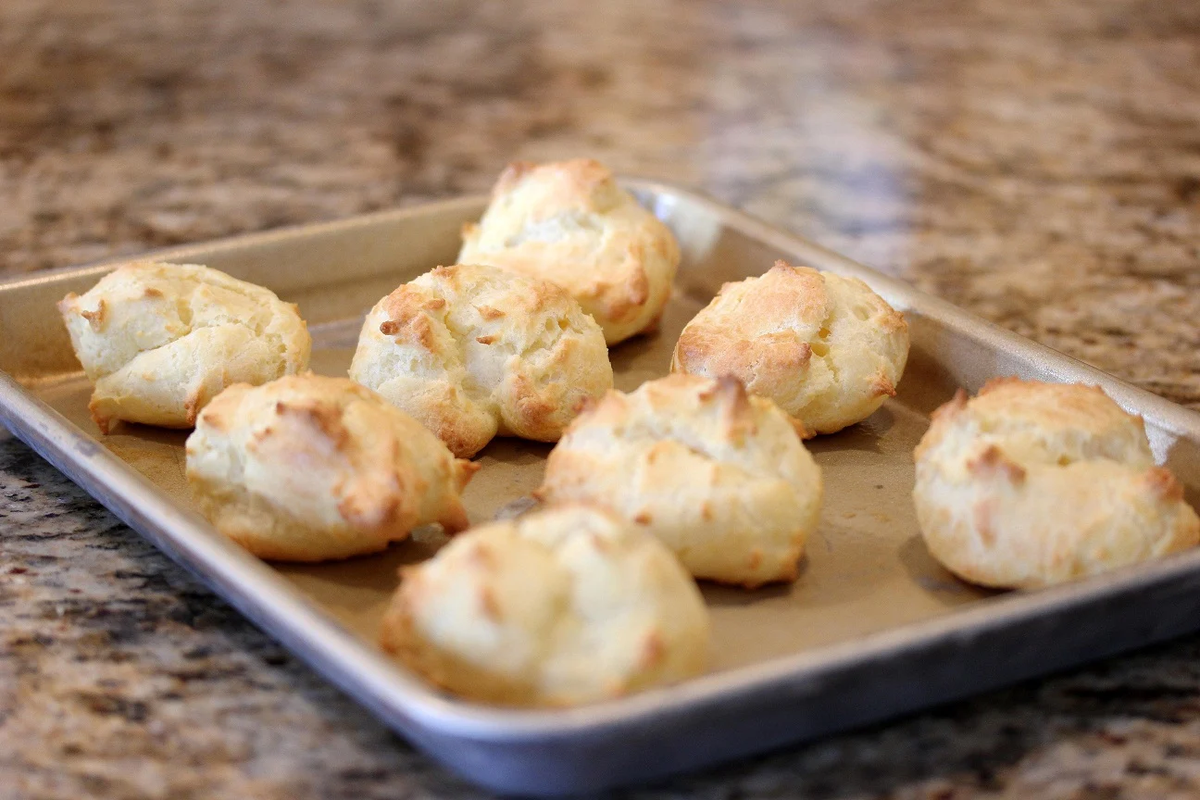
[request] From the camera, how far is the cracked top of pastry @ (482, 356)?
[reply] 62.0 cm
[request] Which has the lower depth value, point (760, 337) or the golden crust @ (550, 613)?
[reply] the golden crust @ (550, 613)
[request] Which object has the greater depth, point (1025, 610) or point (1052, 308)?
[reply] point (1052, 308)
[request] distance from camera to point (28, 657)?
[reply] 51.7 cm
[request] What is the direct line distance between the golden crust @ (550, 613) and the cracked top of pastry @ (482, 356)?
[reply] 16.2 cm
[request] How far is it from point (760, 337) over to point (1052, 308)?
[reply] 17.9 cm
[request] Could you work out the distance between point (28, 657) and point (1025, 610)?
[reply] 22.2 cm
